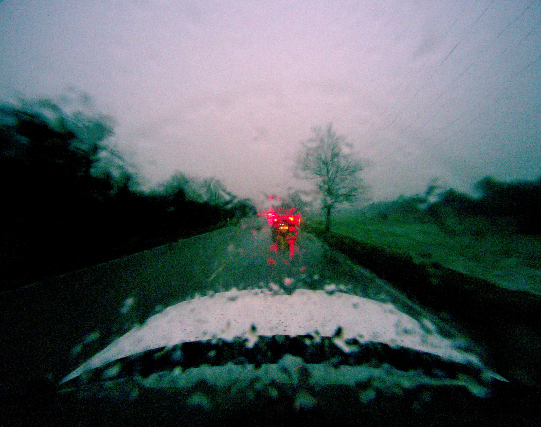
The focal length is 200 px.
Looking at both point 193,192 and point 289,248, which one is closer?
point 289,248

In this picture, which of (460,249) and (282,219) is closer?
(282,219)

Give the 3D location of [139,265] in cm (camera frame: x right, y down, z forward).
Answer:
(-408, 159, 611)

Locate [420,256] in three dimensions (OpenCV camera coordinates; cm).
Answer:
(1479, 443, 2045)

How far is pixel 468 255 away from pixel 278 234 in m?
21.3

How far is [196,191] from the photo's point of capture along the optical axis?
3024 cm

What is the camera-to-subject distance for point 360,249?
7.63m

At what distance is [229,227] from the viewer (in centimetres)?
2375

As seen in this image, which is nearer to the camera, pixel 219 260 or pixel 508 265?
pixel 219 260

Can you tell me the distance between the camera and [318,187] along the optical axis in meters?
27.7

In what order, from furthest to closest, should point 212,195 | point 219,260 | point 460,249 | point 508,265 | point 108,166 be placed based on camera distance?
1. point 212,195
2. point 460,249
3. point 508,265
4. point 108,166
5. point 219,260

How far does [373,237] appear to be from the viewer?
3564 centimetres

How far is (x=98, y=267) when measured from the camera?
238 inches

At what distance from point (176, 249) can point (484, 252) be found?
101 feet

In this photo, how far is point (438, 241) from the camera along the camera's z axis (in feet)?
105

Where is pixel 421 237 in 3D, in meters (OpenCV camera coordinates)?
(26.93, 4.48, 37.02)

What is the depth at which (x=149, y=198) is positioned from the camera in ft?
59.5

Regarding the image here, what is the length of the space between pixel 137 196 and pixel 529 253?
3907 centimetres

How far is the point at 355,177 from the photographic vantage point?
22815 millimetres

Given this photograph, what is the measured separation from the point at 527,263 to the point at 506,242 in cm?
1657

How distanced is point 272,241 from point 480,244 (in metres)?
32.9

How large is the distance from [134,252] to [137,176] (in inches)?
410

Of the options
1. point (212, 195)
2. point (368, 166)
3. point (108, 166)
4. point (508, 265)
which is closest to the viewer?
point (108, 166)
